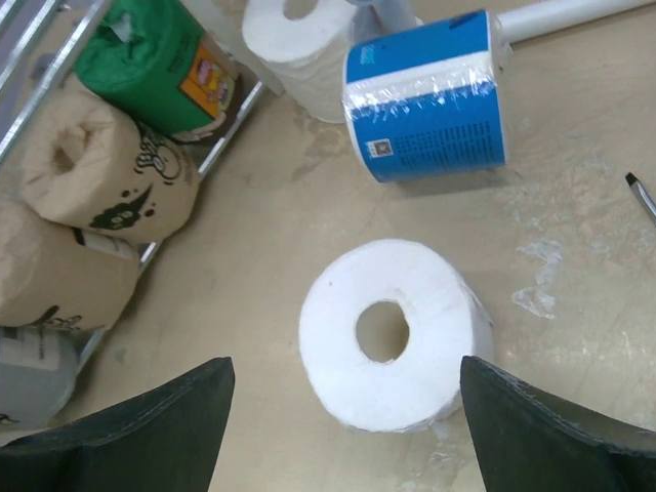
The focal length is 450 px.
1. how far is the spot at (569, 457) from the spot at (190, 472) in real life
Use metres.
0.082
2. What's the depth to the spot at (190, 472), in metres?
0.105
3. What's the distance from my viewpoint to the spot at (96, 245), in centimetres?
41.7
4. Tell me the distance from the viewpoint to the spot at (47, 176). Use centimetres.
38.5
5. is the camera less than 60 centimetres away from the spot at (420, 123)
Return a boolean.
true
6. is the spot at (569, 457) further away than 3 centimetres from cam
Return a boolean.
true
